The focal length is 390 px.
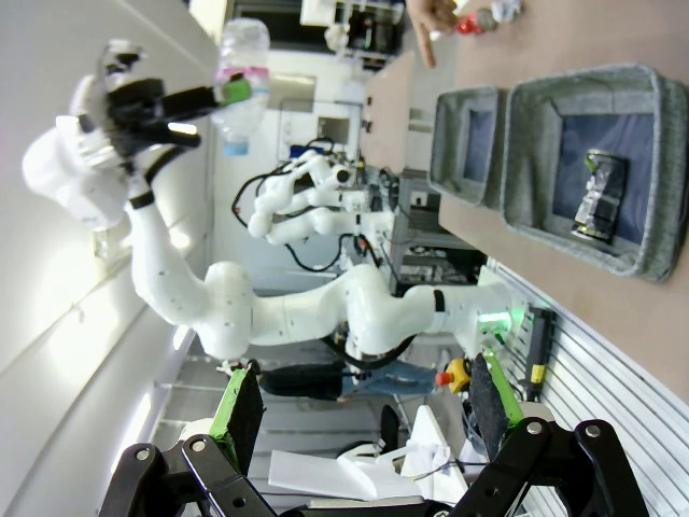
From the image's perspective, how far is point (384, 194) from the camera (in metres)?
2.10

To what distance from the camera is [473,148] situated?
0.83 meters

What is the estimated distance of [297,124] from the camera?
5269 mm

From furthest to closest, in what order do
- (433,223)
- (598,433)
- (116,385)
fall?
(116,385)
(433,223)
(598,433)

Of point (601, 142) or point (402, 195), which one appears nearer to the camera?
point (601, 142)

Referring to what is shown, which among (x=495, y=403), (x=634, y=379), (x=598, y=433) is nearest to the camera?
(x=598, y=433)

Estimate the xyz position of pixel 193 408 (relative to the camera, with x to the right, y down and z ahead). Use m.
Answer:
(-1.425, 1.340, 3.406)

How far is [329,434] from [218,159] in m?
3.94

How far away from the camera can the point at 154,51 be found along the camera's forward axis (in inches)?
114.60

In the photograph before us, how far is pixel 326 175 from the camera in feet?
6.58

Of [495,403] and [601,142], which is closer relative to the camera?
[495,403]

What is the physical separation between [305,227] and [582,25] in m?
1.68

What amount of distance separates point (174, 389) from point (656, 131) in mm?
4165

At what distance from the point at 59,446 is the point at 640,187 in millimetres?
2675

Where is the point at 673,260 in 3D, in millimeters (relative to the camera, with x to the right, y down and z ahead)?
(350, -8, 312)

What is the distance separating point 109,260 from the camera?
8.253ft

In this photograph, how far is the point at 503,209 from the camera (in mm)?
560

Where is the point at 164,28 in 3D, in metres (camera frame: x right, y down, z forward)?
(-1.722, -2.297, 3.026)

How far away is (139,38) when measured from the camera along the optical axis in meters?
2.57

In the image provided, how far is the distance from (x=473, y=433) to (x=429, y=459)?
0.16m

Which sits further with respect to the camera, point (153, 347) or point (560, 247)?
point (153, 347)

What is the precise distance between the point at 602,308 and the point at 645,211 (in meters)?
0.14

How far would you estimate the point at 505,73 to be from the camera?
26.68 inches
